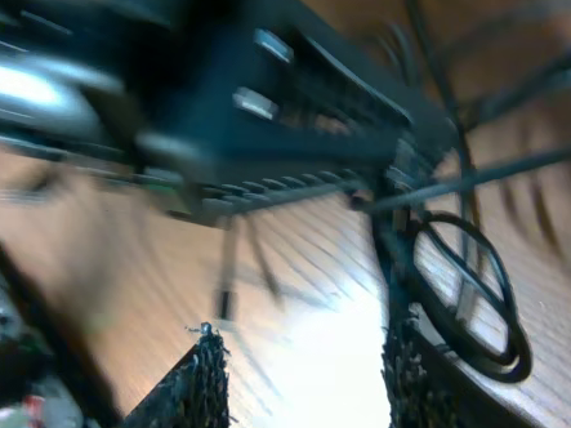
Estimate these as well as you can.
Query: How much further from the lens than pixel column 380, row 272 is pixel column 271, row 241 (cm)?
Result: 4.5
Query: How much further from the lens than pixel column 562, row 200 is pixel column 294, row 311 (cm)?
Result: 7.7
Query: How much further from the lens than pixel column 270, row 87 is pixel column 282, row 289 (cm)?
Result: 15.3
